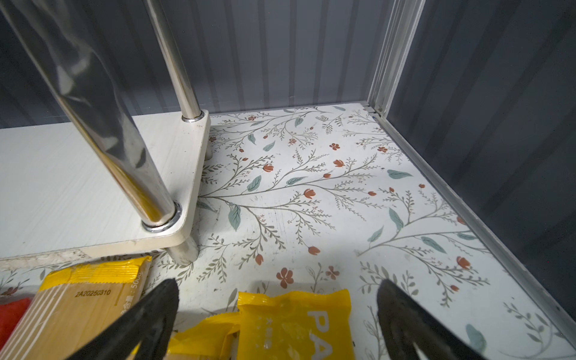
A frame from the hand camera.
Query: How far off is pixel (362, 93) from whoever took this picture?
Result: Pixel (362, 93) sits about 0.471 metres away.
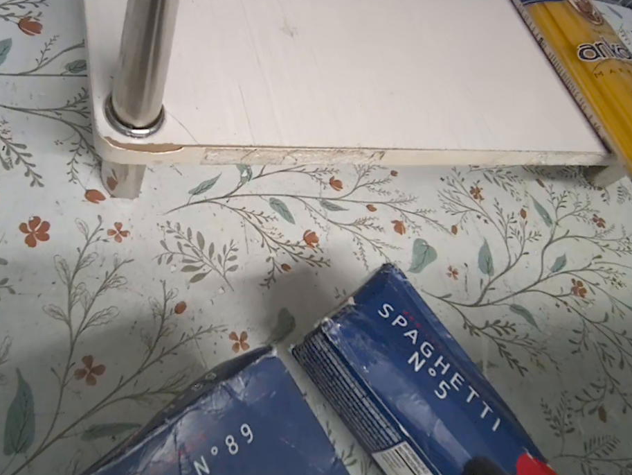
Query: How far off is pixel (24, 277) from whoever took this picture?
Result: Pixel (24, 277) sits about 0.224 metres away.
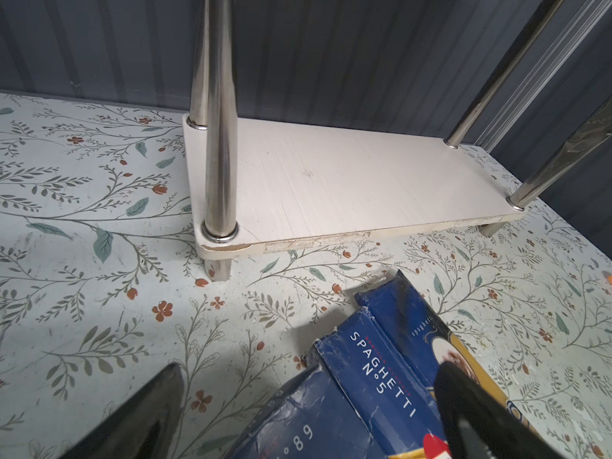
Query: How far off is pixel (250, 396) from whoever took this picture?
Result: Pixel (250, 396) sits about 0.206 metres away.
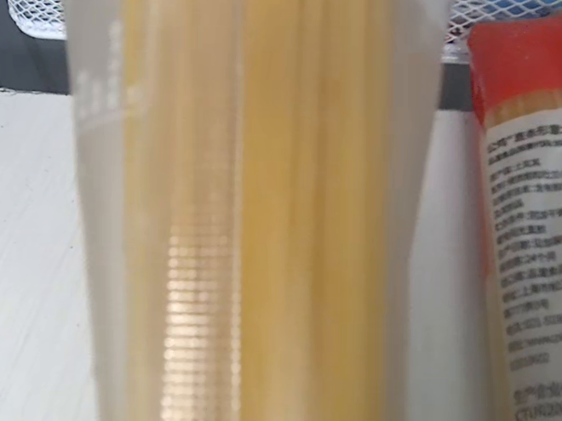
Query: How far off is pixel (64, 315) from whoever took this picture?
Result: Pixel (64, 315) sits about 0.185 metres away.
